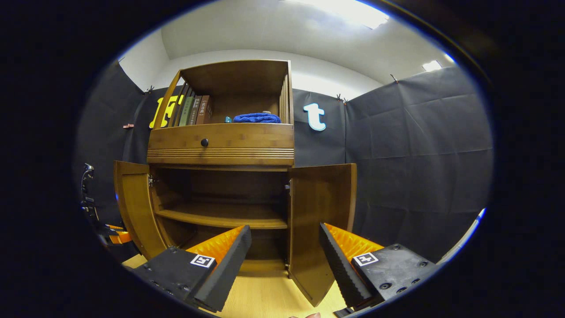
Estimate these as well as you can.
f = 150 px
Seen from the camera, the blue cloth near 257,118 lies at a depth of 53 centimeters.
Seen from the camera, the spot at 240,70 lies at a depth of 58 centimeters.
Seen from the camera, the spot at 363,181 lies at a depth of 99 centimeters.
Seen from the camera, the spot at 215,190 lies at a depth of 81 centimeters.
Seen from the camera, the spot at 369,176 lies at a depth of 94 centimeters.
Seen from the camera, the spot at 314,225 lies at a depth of 28 centimeters.
